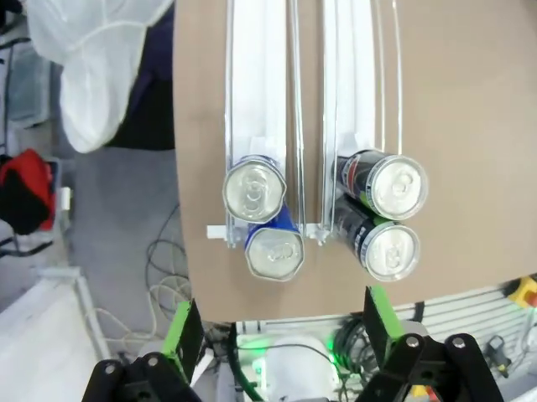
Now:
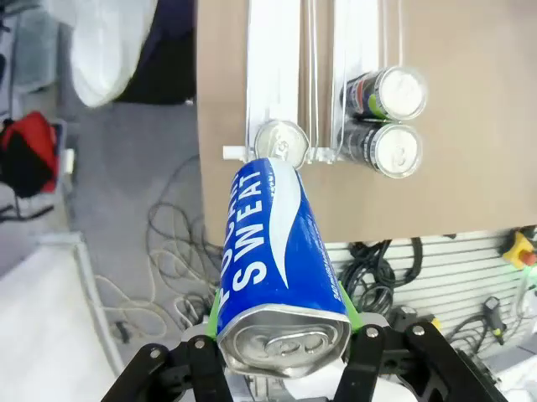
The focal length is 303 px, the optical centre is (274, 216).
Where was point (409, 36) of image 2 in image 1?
[409, 90]
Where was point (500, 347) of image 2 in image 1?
[505, 379]
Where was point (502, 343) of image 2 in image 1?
[506, 376]
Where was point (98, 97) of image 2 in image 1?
[87, 145]
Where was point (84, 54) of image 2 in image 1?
[71, 97]
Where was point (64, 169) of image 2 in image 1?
[60, 207]
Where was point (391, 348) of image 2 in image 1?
on the gripper
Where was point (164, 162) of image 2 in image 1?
[161, 198]
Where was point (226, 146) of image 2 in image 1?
[210, 225]
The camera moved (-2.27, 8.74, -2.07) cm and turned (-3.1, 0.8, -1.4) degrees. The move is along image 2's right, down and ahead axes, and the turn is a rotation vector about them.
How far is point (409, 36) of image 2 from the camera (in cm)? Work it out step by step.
Same point in image 1: (409, 90)
Lens distortion: too large to triangulate
Depth by eye: about 37.4 cm
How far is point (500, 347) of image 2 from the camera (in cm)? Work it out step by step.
Same point in image 1: (505, 379)
Lens distortion: too large to triangulate
Depth by eye: about 78.7 cm
